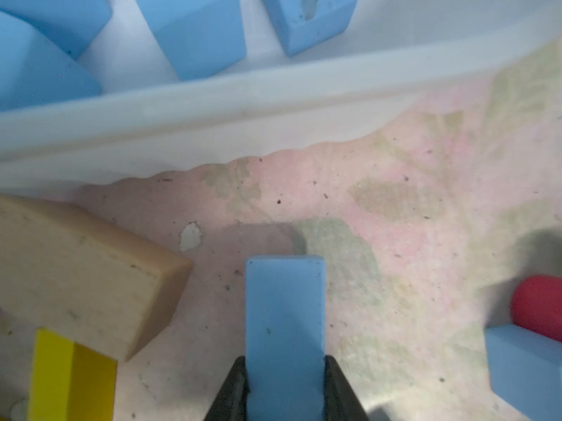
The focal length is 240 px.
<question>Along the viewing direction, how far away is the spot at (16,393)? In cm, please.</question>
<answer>~9 centimetres</answer>
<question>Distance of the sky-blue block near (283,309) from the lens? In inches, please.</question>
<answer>~3 inches</answer>
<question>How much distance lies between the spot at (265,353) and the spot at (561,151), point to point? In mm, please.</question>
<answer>~151 millimetres</answer>
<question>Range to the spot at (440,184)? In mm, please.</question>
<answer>~102 millimetres</answer>
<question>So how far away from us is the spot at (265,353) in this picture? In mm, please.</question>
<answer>~79 millimetres</answer>
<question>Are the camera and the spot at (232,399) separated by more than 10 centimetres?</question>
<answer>no</answer>
